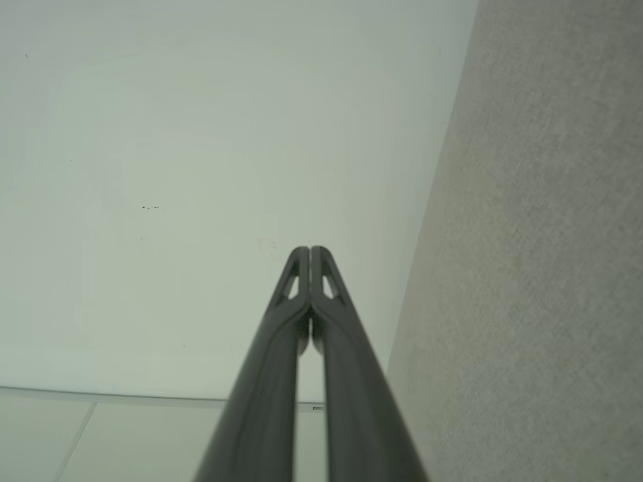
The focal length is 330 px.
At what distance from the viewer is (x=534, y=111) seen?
7.94 inches

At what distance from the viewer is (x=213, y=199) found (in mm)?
647

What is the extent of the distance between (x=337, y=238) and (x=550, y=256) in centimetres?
52.3

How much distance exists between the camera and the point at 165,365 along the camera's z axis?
0.929 metres

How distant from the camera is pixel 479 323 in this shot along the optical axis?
0.870 feet

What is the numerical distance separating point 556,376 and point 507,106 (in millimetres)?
176

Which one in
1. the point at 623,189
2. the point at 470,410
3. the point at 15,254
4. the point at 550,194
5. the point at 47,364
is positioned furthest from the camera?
the point at 47,364

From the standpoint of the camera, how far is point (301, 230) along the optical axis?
0.690 m

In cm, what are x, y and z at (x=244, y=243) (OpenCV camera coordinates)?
(-17.0, 0.4, 71.1)

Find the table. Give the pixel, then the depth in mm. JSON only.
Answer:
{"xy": [591, 268], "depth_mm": 161}

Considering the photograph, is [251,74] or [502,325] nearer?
[502,325]

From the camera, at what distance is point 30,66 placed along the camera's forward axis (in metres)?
0.497

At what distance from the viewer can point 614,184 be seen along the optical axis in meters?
0.148

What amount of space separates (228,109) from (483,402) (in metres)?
0.532

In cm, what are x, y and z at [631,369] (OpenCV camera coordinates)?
(13.4, 5.6, 14.1)

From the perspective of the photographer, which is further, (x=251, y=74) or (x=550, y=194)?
(x=251, y=74)

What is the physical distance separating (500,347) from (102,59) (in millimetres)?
656

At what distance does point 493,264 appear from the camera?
245mm
